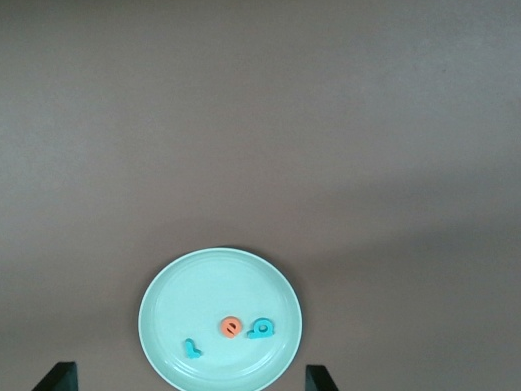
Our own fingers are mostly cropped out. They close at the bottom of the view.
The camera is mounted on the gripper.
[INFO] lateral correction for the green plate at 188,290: left
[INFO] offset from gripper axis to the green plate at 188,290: left 26 mm, down 48 mm
